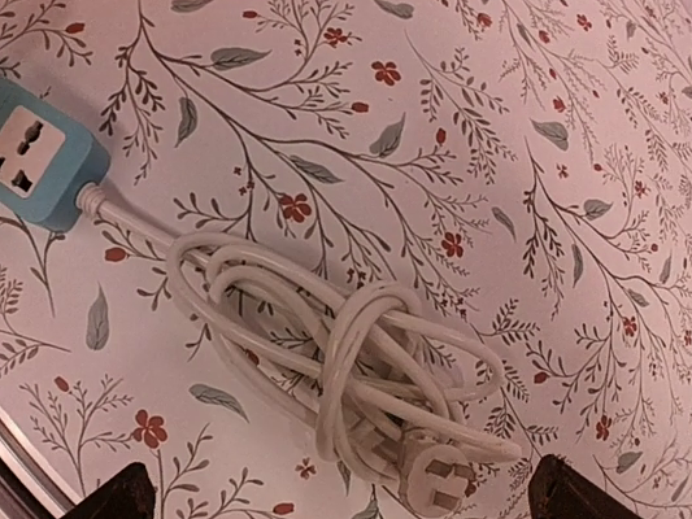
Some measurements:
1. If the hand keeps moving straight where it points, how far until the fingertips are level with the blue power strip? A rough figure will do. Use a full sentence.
Ignoring sideways offset, the blue power strip is ahead of the fingertips along the gripper's pointing direction by 10 cm.
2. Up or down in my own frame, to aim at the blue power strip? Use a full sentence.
For the jaws to point directly at the blue power strip, the camera frame direction is up.
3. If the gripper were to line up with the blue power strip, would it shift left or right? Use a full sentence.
With respect to the fingers, the blue power strip is located on the left.
